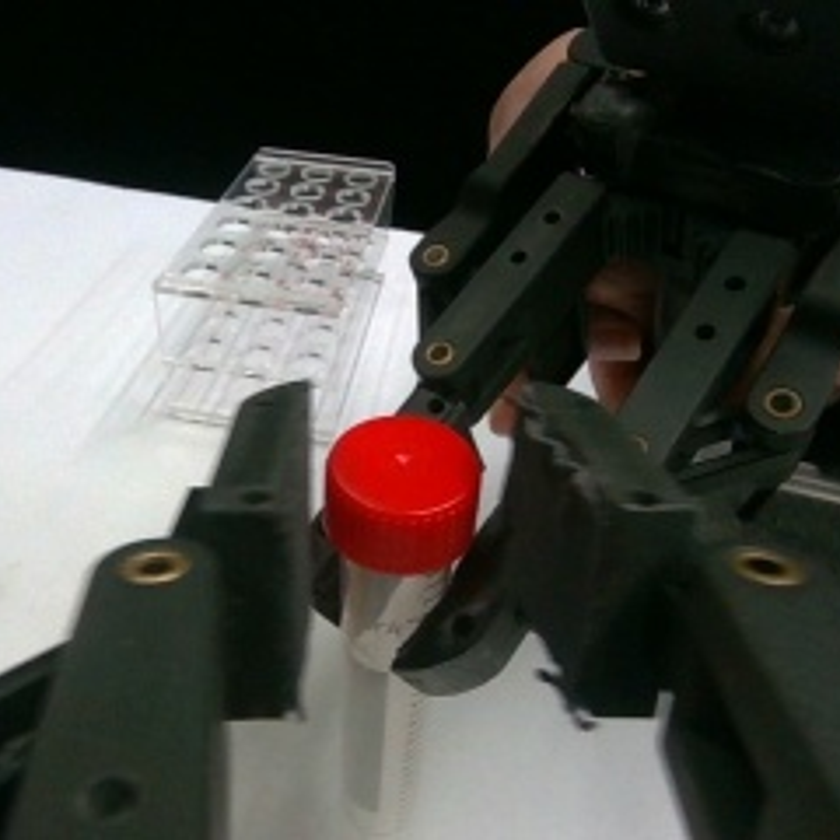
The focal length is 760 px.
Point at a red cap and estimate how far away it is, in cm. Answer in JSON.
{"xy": [404, 491], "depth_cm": 10.1}
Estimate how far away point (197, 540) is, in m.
0.076
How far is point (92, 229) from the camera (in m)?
0.503
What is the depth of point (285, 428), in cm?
10.0
